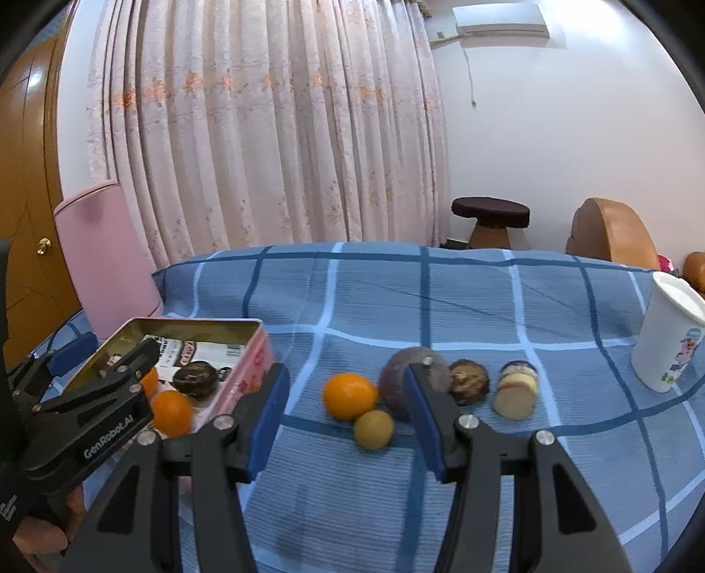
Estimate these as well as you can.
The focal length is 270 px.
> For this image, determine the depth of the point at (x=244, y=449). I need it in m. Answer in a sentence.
The range from the camera to the point at (x=244, y=449) is 0.063 m.
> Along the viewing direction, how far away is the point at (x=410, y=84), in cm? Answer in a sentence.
The point at (x=410, y=84) has a depth from the camera of 162.3 cm.
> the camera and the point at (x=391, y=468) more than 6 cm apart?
Yep
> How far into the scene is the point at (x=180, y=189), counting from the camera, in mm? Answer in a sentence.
Measured from the camera, the point at (x=180, y=189) is 833 mm away.
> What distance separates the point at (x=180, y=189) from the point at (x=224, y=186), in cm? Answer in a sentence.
The distance of the point at (x=180, y=189) from the point at (x=224, y=186) is about 19.4 cm.
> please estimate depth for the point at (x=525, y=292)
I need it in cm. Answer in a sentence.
The point at (x=525, y=292) lies at roughly 25.5 cm from the camera.
